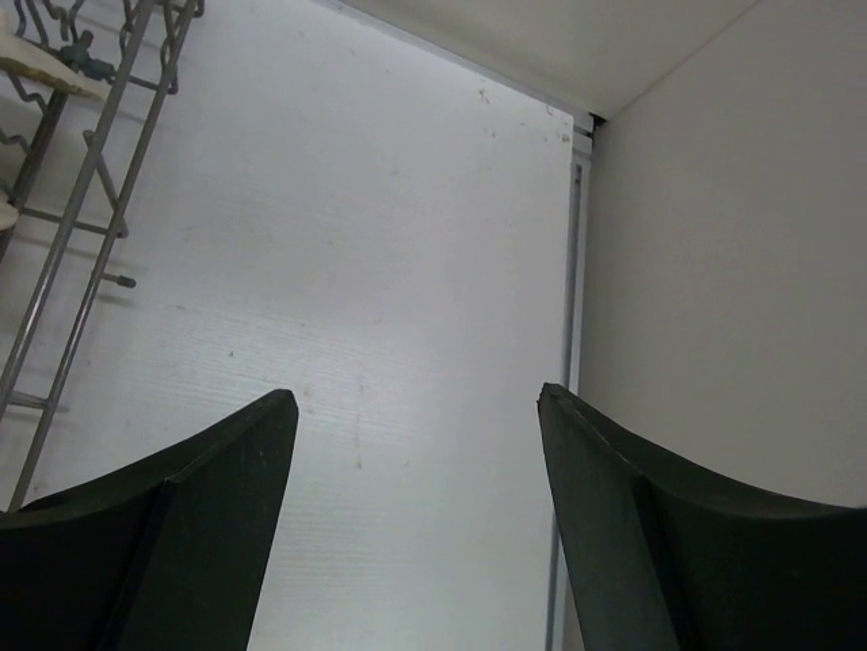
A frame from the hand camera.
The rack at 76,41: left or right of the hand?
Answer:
left
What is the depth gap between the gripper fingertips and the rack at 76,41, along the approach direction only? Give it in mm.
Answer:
277 mm
